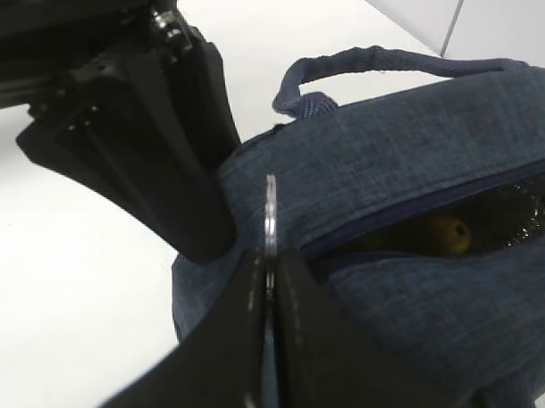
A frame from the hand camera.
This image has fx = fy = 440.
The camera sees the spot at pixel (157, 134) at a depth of 0.135 m.
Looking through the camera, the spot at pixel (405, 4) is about 0.567 m away.
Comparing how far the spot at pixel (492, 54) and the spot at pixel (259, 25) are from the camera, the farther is the spot at pixel (259, 25).
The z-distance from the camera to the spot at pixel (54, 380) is 0.335 m.
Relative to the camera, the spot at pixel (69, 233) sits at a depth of 0.408 m.
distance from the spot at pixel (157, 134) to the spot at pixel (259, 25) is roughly 0.507 m
